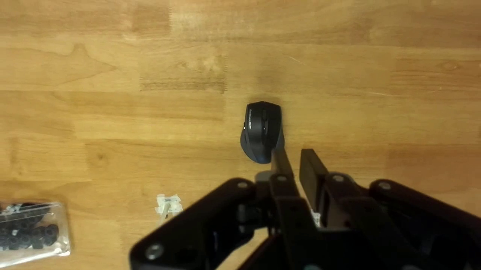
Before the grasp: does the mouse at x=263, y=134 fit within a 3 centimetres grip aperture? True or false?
false
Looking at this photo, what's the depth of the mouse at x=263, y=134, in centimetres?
41.8 centimetres
